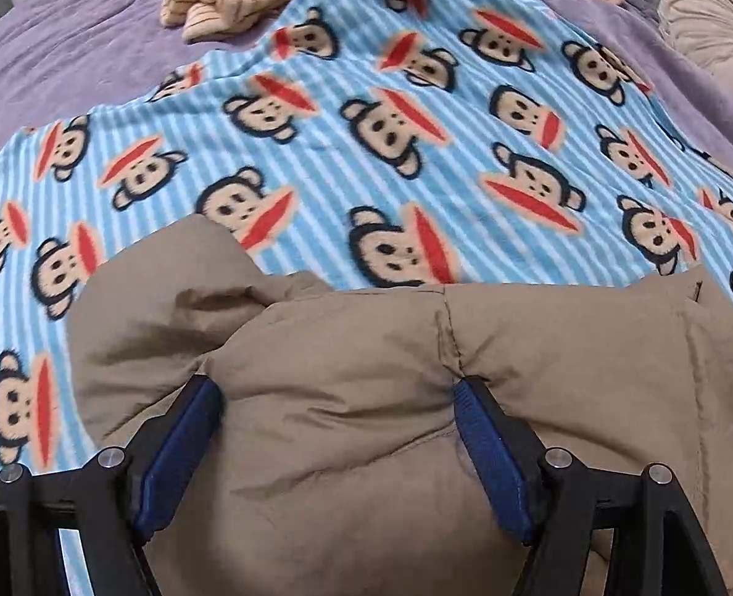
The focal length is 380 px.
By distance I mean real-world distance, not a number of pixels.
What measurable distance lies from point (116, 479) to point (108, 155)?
1.082ft

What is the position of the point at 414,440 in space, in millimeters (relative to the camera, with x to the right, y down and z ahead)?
(16, 45, 115)

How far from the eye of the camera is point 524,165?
0.874 feet

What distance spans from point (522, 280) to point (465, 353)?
0.420 ft

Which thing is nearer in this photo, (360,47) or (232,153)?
(232,153)

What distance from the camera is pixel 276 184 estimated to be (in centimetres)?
26.2

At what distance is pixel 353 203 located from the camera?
255 millimetres

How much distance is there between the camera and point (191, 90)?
29.3cm

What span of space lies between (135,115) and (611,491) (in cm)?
41.7

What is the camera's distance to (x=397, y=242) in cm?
24.3

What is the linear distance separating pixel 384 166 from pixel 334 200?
0.160 ft

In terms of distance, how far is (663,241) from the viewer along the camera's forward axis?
23.6 centimetres

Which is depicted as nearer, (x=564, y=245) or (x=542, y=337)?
(x=542, y=337)

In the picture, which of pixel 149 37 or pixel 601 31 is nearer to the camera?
pixel 601 31

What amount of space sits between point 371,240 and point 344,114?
0.122m

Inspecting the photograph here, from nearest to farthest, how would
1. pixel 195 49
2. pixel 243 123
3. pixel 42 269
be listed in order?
pixel 42 269
pixel 243 123
pixel 195 49

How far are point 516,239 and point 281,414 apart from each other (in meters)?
0.193

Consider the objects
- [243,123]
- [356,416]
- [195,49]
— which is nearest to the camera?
[356,416]

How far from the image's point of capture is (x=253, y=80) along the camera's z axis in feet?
0.973

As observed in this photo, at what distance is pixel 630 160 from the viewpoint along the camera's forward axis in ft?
0.926

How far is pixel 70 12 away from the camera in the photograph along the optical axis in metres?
0.442

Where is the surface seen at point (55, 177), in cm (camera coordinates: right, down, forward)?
(-29.6, -11.2, 26.1)

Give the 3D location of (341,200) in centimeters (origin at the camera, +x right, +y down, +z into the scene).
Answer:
(-1.7, -6.7, 25.6)
